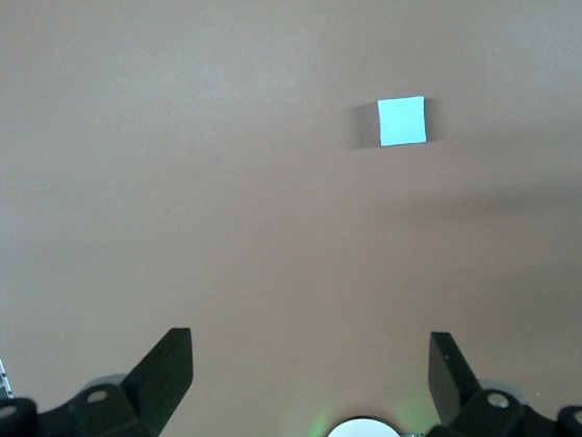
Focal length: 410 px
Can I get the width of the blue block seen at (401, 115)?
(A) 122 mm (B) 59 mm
(B)

